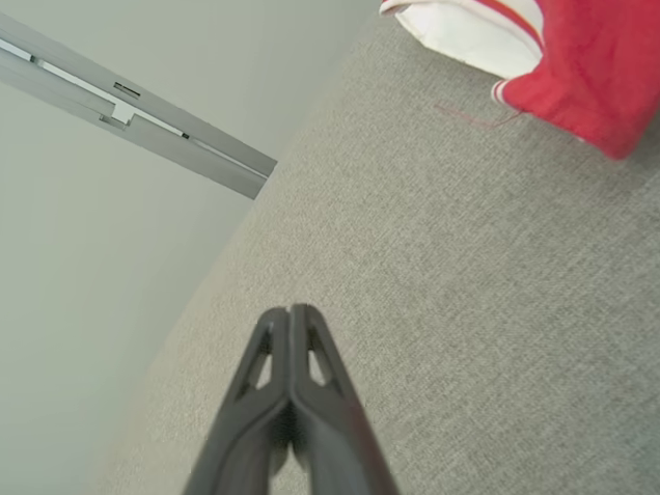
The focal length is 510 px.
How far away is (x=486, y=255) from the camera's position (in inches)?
8.03

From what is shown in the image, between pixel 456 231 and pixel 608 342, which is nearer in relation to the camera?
pixel 608 342

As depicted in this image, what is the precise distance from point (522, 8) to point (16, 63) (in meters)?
0.519

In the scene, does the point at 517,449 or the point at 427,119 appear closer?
the point at 517,449

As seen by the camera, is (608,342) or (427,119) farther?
(427,119)

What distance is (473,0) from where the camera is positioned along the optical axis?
21.1 cm

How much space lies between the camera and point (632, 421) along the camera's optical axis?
0.143m

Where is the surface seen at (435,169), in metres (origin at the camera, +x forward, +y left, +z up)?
(0.249, -0.049, 0.037)

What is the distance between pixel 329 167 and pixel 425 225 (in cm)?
12.5

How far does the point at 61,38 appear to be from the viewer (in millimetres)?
521

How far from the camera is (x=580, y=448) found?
15.0cm

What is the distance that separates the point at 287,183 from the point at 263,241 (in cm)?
5.0

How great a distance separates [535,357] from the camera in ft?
0.560

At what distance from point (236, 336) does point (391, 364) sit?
0.545 ft

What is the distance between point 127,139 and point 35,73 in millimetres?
115

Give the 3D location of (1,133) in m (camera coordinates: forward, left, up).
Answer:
(0.533, 0.365, 0.129)

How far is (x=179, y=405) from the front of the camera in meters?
0.406

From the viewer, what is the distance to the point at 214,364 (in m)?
0.370

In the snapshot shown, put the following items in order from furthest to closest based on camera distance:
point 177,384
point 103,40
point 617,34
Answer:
1. point 103,40
2. point 177,384
3. point 617,34

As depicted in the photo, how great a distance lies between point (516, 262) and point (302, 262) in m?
0.155

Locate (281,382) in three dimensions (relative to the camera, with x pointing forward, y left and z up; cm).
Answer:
(8.1, 0.8, -2.2)

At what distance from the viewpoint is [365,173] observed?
0.300m

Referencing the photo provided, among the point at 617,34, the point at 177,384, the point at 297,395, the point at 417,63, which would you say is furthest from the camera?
the point at 177,384
